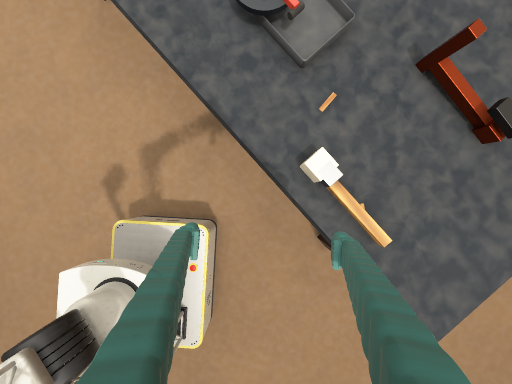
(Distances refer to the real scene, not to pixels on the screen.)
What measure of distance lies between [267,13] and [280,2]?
0.122 feet

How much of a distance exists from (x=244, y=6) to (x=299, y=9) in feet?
0.437

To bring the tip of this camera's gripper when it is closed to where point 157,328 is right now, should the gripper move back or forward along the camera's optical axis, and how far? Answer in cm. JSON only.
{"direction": "back", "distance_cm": 21.7}

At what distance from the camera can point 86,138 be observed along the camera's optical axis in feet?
4.371

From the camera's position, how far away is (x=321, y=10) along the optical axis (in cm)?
53.4

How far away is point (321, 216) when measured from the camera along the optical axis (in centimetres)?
53.2

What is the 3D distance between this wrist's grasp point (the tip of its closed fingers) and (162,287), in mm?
198

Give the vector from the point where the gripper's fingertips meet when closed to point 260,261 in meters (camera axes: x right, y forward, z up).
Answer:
(0.017, 1.017, -0.389)

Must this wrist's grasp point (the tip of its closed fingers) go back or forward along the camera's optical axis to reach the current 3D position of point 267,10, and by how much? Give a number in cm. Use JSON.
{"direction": "forward", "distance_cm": 17.9}

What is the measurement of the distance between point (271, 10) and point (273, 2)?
18 millimetres

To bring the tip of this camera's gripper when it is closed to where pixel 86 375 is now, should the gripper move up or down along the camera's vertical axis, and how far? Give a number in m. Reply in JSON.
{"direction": "up", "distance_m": 0.024}

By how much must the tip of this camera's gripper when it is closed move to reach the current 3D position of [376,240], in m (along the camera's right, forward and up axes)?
(0.301, 0.218, -0.051)

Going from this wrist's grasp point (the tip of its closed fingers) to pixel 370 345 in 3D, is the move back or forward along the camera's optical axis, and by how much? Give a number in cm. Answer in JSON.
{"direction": "back", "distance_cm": 19.9}

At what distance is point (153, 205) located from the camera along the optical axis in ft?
4.339

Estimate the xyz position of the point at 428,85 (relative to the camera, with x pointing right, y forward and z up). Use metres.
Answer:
(0.468, 0.532, 0.289)

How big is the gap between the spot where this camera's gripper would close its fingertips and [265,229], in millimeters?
1035

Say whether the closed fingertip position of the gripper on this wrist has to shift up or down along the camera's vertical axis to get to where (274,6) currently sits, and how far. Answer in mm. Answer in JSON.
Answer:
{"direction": "up", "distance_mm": 522}

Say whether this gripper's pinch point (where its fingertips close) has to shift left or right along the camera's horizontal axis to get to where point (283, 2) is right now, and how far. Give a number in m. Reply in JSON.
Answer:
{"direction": "right", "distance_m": 0.053}

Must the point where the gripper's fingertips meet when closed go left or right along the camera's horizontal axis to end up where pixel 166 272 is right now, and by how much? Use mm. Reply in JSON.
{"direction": "left", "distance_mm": 71}

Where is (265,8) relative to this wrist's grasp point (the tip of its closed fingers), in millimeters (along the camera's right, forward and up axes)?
(10, 179, 517)
